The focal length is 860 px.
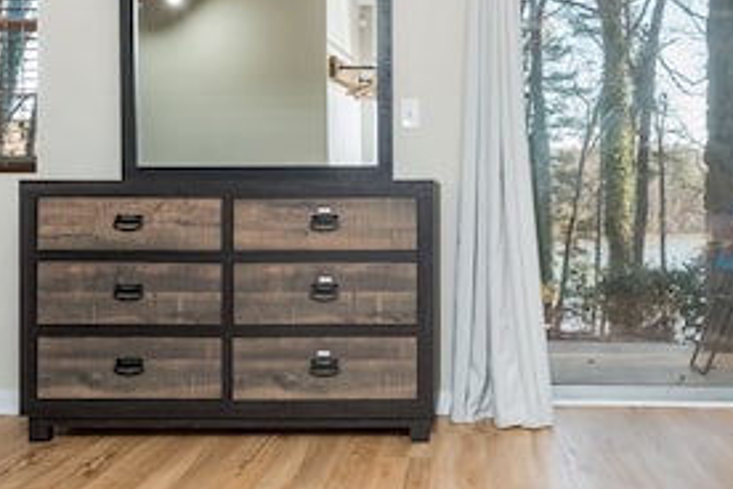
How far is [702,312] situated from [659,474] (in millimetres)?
1160

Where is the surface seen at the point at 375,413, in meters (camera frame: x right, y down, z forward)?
(0.05, 0.62, 3.26)

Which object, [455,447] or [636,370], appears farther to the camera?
[636,370]

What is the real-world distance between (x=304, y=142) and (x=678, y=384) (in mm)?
1949

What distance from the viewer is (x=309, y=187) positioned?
10.7 ft

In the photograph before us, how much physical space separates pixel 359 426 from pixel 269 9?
5.67 feet

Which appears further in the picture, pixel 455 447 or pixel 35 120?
pixel 35 120

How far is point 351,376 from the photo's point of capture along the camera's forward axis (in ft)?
10.7

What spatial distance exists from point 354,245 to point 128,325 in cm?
90

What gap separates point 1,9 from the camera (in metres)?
3.85

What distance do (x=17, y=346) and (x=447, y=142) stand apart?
2.05 m

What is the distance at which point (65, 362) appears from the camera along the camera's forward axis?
3409 mm

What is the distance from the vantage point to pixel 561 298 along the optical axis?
3838mm

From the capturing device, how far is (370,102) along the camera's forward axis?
3.61 metres

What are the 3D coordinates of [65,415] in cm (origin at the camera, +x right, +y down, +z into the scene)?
(-111, 63, 342)

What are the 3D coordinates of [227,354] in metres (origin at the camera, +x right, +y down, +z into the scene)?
(-0.51, 0.41, 3.33)

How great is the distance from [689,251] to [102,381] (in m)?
2.49

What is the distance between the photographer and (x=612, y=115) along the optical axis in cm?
373

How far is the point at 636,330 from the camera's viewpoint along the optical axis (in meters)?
3.80

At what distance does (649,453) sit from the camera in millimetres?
3049
